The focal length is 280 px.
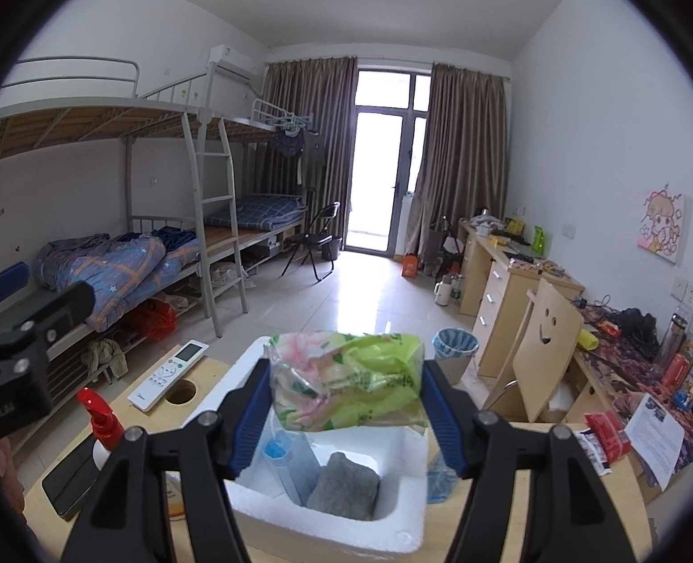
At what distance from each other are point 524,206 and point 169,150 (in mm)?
3614

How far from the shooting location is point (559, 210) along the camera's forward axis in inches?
62.47

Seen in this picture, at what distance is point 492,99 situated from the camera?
8.243 ft

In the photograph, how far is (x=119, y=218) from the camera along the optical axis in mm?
1728

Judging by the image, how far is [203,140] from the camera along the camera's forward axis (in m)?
1.427

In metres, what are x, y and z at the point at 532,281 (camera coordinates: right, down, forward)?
(1.015, -0.012, 1.251)

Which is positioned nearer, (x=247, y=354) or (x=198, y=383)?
(x=247, y=354)

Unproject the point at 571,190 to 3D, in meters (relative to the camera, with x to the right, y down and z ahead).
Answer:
(1.600, -0.674, 1.390)

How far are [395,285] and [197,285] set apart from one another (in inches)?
75.20

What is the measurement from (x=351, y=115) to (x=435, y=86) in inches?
45.86

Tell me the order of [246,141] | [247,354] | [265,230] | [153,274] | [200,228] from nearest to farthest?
[247,354] → [153,274] → [200,228] → [265,230] → [246,141]

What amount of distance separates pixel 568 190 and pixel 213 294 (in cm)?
266.1

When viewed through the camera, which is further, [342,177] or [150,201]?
[342,177]

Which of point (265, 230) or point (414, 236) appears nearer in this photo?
point (265, 230)

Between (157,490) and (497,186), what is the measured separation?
360.0cm

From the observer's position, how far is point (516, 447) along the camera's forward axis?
5.4cm

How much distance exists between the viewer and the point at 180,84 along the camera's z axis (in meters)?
1.855

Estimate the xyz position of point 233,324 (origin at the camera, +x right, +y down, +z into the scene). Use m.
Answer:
(-0.810, 0.305, 1.842)

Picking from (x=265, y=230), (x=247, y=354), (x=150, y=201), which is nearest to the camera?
(x=247, y=354)

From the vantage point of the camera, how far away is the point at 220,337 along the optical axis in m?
1.673

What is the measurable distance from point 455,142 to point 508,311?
2416mm

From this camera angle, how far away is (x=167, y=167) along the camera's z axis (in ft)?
7.027

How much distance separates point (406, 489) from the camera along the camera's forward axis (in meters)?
0.131
